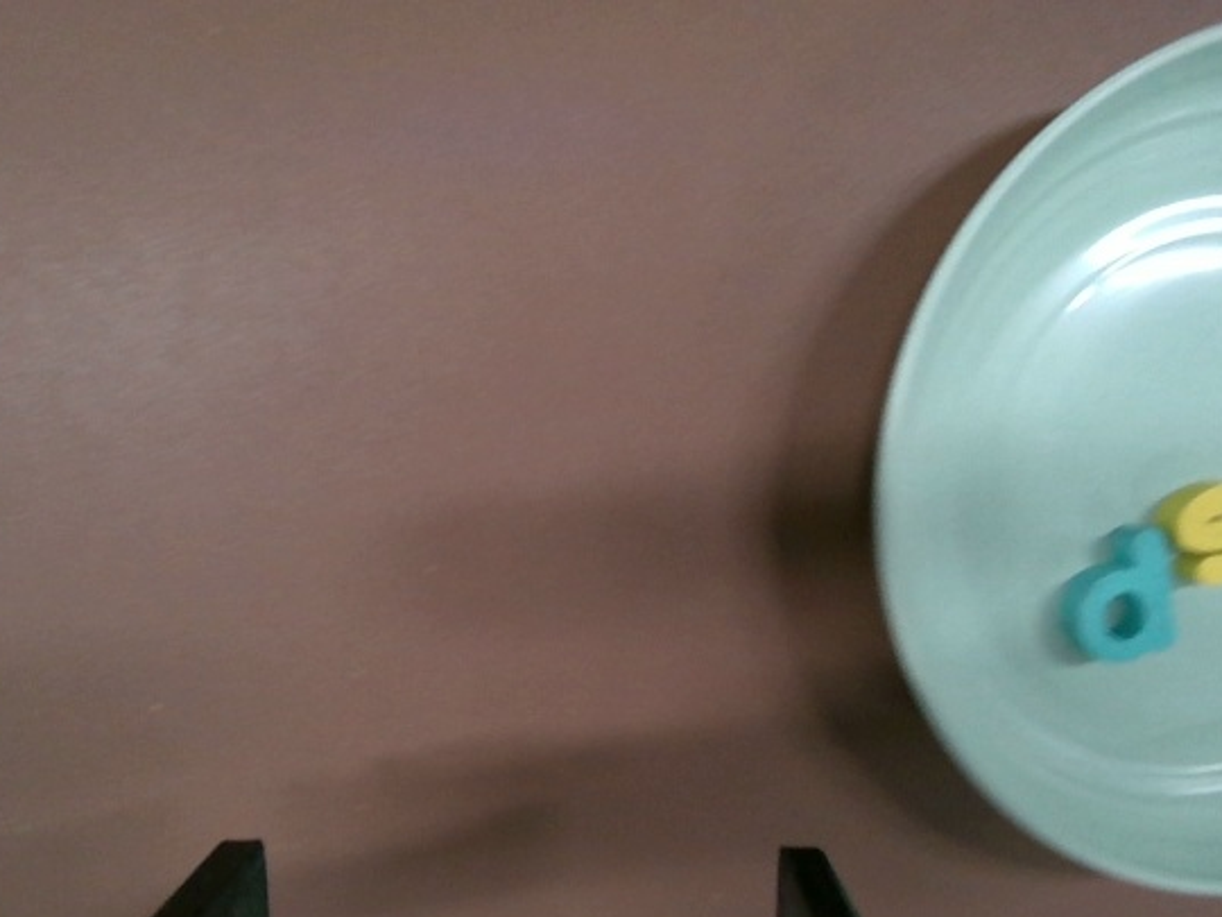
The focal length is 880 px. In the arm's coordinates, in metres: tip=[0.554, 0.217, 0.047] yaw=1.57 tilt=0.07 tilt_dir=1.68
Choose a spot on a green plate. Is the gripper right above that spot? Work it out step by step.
Green plate: pixel (1103, 361)
Spot straight below the gripper: (526, 766)
Gap right in the picture ≈ 0.141 m
Gap up in the picture ≈ 0.096 m
Picture right, in the arm's axes = (cos(yaw), sin(yaw)) = (cos(1.57), sin(1.57)) = (0.001, 1.000)
Picture up, in the arm's axes = (-sin(yaw), cos(yaw)) = (-1.000, 0.001)
Move = gap right × picture right + gap up × picture up = 0.141 × (0.001, 1.000) + 0.096 × (-1.000, 0.001) = (-0.096, 0.141) m
New position = tip + move = (0.554, 0.217) + (-0.096, 0.141) = (0.458, 0.358) m
Distance to move = √((-0.096)² + 0.141²) = 0.171 m
Lined up (within 0.02 m)? 0.171 ≥ 0.02, so no
